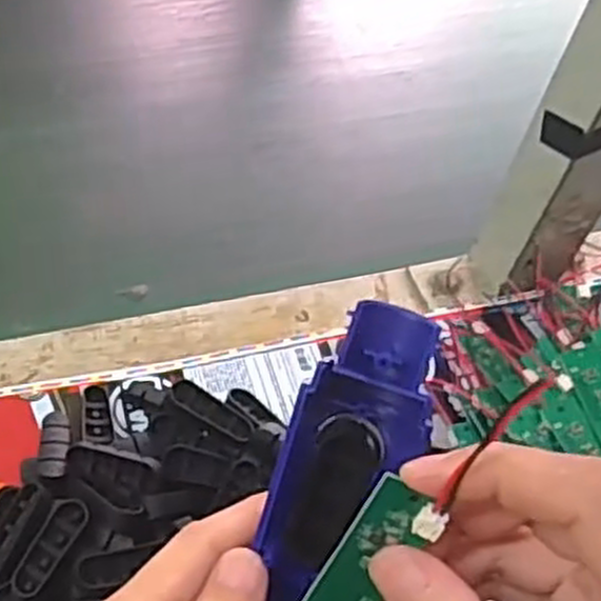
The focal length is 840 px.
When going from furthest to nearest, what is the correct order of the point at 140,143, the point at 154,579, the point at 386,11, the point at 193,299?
the point at 386,11 > the point at 140,143 > the point at 193,299 > the point at 154,579

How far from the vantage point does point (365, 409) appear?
10.49 inches

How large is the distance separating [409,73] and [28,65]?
0.983 ft

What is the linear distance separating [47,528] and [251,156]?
1.093 ft

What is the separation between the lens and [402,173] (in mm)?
613

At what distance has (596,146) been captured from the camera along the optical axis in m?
0.45

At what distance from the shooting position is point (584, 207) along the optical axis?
0.49 m

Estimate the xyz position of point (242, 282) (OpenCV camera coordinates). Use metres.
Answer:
(-0.038, -0.011, 0.539)

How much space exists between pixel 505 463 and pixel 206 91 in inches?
19.89

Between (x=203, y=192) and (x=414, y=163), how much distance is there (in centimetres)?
15.0

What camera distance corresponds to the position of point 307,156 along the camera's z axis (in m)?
0.62

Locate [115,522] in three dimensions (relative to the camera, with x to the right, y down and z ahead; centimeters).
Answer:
(-8.5, 10.2, 37.4)

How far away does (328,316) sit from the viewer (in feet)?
1.71

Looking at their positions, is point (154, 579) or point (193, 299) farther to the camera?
point (193, 299)

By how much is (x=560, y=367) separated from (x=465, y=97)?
272 mm

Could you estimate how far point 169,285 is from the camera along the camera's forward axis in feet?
1.75

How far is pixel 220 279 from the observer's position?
0.54 meters

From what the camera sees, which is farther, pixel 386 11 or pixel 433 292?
pixel 386 11

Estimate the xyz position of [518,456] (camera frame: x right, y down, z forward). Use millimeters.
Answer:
(51, 38, 212)

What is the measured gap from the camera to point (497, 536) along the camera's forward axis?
0.24m

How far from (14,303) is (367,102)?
30.9 cm

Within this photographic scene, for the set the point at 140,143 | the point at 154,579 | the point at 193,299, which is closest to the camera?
the point at 154,579
